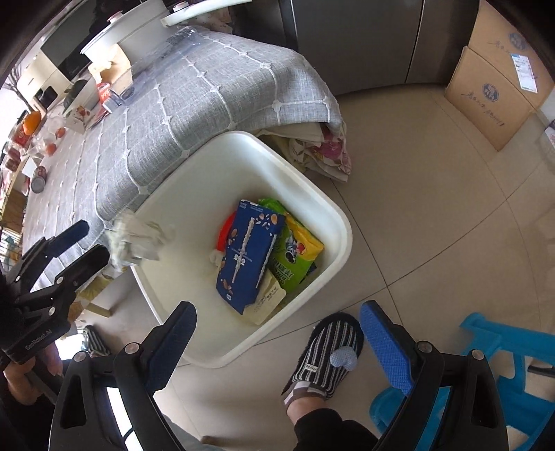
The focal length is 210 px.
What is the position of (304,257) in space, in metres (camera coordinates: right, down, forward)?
(0.039, 0.021, 0.328)

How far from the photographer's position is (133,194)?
0.21 metres

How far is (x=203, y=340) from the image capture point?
0.739 ft

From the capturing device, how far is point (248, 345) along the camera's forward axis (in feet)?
0.59

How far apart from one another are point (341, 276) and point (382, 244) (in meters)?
0.12

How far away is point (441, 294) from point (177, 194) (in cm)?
57.0

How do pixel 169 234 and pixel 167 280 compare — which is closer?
pixel 167 280

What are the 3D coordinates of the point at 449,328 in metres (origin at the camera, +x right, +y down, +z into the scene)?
(0.413, 0.204, 0.363)

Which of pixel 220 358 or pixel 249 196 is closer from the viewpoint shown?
pixel 220 358

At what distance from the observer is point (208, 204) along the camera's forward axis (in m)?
0.32

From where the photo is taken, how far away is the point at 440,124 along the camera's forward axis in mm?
487

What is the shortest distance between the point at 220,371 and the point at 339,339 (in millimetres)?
285

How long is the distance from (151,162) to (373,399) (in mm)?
601

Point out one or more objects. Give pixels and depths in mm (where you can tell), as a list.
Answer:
- blue carton [248, 250]: 352 mm
- blue stool [492, 353]
- green snack bag [297, 256]: 339 mm
- white bin [309, 186]: 209 mm
- crumpled white paper [137, 240]

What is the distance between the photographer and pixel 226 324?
1.006 ft

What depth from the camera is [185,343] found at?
0.292 ft

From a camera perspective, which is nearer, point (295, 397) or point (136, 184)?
point (136, 184)

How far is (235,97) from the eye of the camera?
0.671 feet
